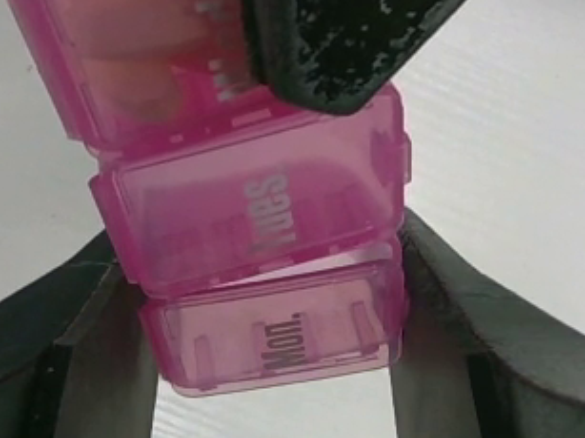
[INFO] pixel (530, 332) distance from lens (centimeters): 8.8
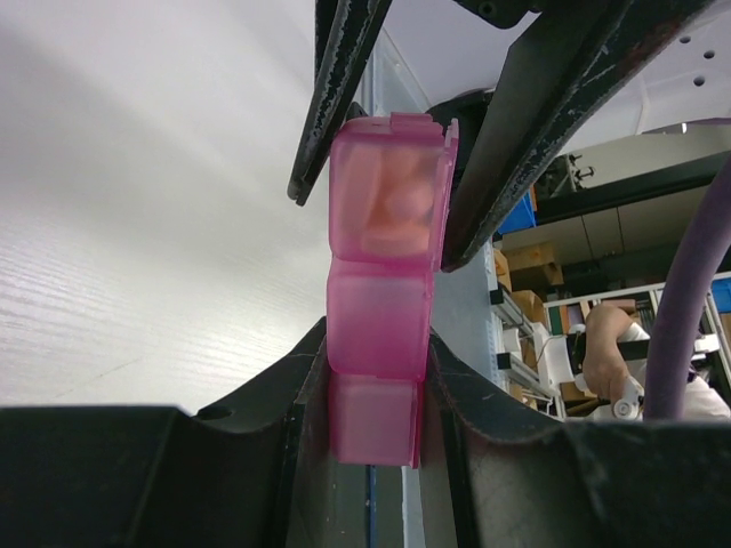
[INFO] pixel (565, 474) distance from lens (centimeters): 3.4
